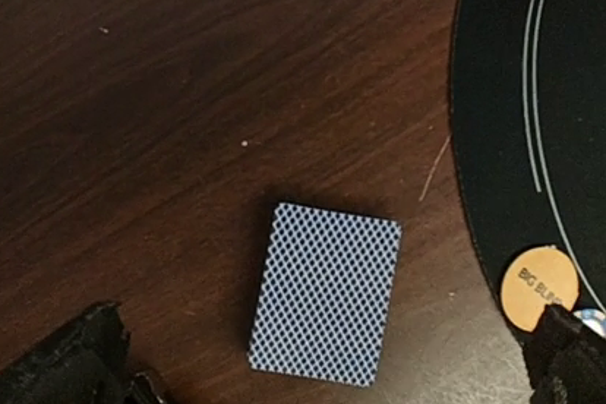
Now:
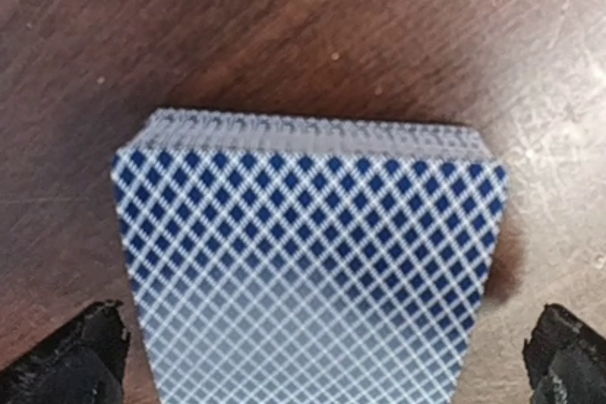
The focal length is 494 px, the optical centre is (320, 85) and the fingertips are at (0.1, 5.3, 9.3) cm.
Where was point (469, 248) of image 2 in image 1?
[387, 252]
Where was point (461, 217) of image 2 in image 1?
[385, 240]
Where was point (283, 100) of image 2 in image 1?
[326, 208]
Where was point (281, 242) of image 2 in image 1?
[320, 249]
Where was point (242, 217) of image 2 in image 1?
[309, 238]
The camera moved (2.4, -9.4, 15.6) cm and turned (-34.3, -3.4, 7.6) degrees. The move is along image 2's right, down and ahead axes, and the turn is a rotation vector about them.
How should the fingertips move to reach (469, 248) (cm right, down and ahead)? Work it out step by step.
In image 1: (387, 252)
Lens distortion: large, but it has little effect on this depth
Without the rotation = (387, 252) rotated by (34.3, 3.4, -7.6) degrees = (418, -65)
Parallax in y = -65 − 248 = -313 px
Pixels from centre = -65 − 85 = -150 px
Depth = (focal length × move down − pixels from centre × move ahead) ÷ parallax = (494 × (-9.4) − (-150) × 15.6) ÷ (-313) = (-4643.6 − (-2340)) ÷ (-313) = -2303.6 ÷ (-313) = 7.4 cm
Right of the camera ≈ 2.4 cm
Down from the camera ≈ 2.6 cm
From the fingertips = (right, down, depth) − fingertips = (2.4, 2.6, 7.4) − (0.1, 5.3, 9.3) = (2.3, -2.7, -1.9) cm
Would closing now pinch that exact spot? no
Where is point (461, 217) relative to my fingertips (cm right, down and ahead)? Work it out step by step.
In image 1: (385, 240)
Lens distortion: small
Without the rotation = (385, 240) rotated by (34.3, 3.4, -7.6) degrees = (416, -77)
Parallax in y = -77 − 217 = -294 px
Pixels from centre = -77 − 85 = -162 px
Depth = (focal length × move down − pixels from centre × move ahead) ÷ parallax = (494 × (-9.4) − (-162) × 15.6) ÷ (-294) = (-4643.6 − (-2527.2)) ÷ (-294) = -2116.4 ÷ (-294) = 7.2 cm
Right of the camera ≈ 2.2 cm
Down from the camera ≈ 2.0 cm
From the fingertips = (right, down, depth) − fingertips = (2.2, 2.0, 7.2) − (0.1, 5.3, 9.3) = (2.1, -3.3, -2.1) cm
Would closing now pinch that exact spot? no
